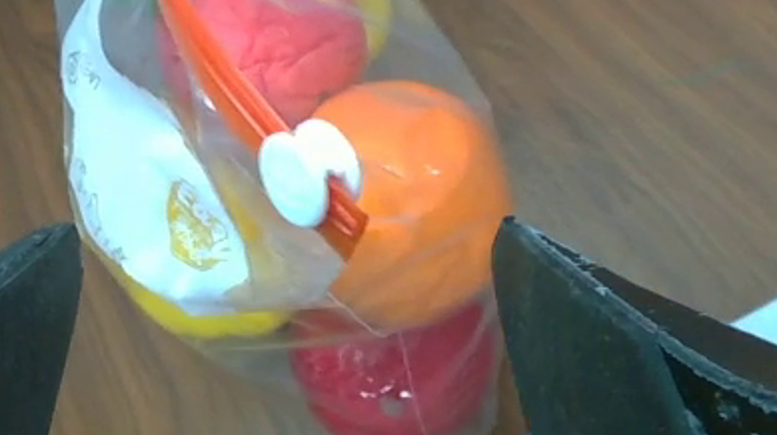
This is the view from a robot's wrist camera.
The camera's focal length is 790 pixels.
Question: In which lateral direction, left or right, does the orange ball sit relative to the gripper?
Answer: Right

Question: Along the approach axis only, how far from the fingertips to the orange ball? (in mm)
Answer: 43 millimetres

